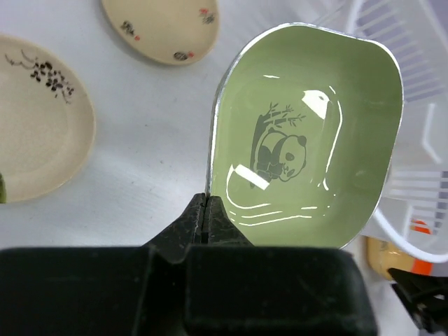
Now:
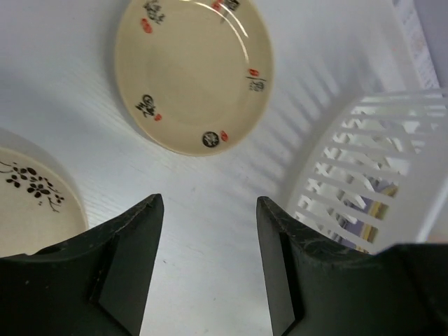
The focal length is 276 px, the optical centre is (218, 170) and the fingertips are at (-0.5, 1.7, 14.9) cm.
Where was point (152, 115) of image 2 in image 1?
[132, 36]
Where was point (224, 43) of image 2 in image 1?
out of view
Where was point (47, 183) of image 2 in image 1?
[60, 77]
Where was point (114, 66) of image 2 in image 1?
out of view
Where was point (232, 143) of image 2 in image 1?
[197, 58]
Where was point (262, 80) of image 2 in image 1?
[210, 15]
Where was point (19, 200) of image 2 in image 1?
[40, 93]
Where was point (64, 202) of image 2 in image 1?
[73, 93]
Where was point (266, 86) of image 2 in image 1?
[214, 19]
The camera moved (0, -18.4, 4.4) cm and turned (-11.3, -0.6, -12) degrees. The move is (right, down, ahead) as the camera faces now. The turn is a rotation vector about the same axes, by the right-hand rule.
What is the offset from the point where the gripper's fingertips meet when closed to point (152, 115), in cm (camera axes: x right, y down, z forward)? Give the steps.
In image 1: (132, 36)
Lens distortion: small
Without the rotation = (132, 36) rotated by (11.3, 0.6, 12) degrees = (164, -56)
Parallax in y = -56 - 115 = -171 px
Pixels from centre = -56 - 170 = -226 px
Depth = (focal length · move down - pixels from centre · move ahead) / parallax = (276 · (-18.4) - (-226) · 4.4) / (-171) = (-5078.4 - (-994.4)) / (-171) = -4084 / (-171) = 23.9 cm
Right of the camera = (x - centre x) · depth / focal length = (152 - 218) · 23.9 / 276 = -5.7 cm
Down from the camera = (y - centre y) · depth / focal length = (115 - 170) · 23.9 / 276 = -4.8 cm
Offset = (right, down, depth) - fingertips = (-5.7, -4.8, 23.9) - (-0.5, 1.7, 14.9) = (-5.2, -6.5, 9.0) cm
If I closed now, would that point be between the fingertips? no
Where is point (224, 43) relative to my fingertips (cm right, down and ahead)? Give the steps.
In image 1: out of view, so can't triangulate
Estimated depth ≈ 25.6 cm
Right of the camera = (x - centre x) · depth / focal length = (224 - 218) · 25.6 / 276 = 0.6 cm
Down from the camera = (y - centre y) · depth / focal length = (43 - 170) · 25.6 / 276 = -11.8 cm
Offset = (right, down, depth) - fingertips = (0.6, -11.8, 25.6) - (-0.5, 1.7, 14.9) = (1.1, -13.5, 10.7) cm
If I closed now, would that point be between the fingertips? no
